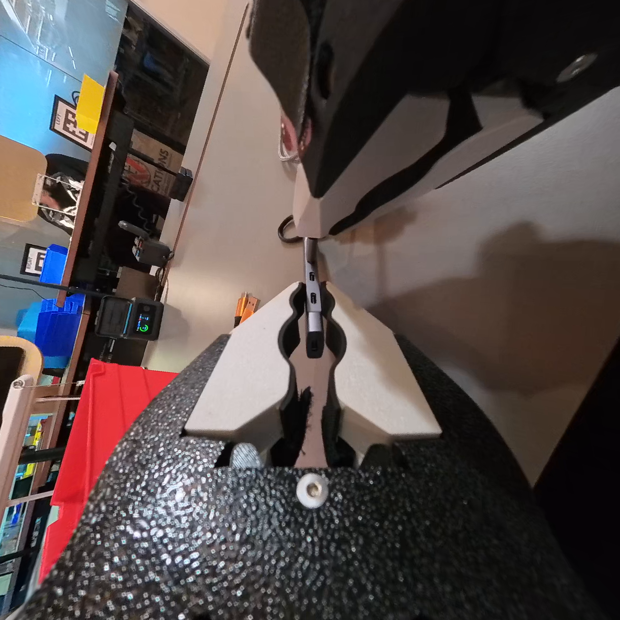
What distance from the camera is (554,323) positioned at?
9.8cm

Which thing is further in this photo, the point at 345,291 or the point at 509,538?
the point at 345,291

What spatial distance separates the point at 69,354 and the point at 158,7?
12.224 ft

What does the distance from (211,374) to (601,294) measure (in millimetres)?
134

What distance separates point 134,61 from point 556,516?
4.454m

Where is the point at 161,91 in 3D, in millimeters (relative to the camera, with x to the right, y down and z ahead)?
(-1764, -2601, 3093)

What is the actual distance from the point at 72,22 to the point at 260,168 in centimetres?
408.8

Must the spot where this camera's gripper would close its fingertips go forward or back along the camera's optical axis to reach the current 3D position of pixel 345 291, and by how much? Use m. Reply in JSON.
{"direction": "forward", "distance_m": 0.025}

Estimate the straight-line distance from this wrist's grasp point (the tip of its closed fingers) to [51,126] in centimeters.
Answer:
288.8

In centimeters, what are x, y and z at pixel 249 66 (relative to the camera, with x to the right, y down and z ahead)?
(-9.3, -37.1, 39.7)

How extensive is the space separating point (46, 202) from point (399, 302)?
2215mm

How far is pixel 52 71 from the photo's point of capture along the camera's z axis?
2544 millimetres

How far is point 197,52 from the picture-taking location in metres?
3.039

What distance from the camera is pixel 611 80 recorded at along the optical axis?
6.3 centimetres

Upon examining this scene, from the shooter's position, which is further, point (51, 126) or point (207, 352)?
point (51, 126)

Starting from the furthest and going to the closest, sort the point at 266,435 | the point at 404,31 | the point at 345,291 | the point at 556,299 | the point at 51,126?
the point at 51,126 → the point at 345,291 → the point at 556,299 → the point at 266,435 → the point at 404,31

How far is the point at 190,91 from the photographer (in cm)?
324.7

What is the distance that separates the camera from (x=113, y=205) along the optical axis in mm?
1405

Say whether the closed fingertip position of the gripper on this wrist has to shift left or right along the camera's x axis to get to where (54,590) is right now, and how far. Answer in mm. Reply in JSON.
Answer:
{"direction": "left", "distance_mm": 41}

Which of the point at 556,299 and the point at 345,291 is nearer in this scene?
the point at 556,299

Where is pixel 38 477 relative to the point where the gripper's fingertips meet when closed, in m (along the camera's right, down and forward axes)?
(-1.695, 1.061, 1.470)

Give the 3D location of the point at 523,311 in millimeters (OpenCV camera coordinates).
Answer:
(87, 0, 106)

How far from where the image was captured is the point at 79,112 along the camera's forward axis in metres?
1.407

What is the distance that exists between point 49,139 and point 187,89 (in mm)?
1620

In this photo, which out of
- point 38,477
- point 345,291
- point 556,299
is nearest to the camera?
point 556,299

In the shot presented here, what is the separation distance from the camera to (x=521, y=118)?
0.075 metres

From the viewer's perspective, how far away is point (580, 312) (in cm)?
9.4
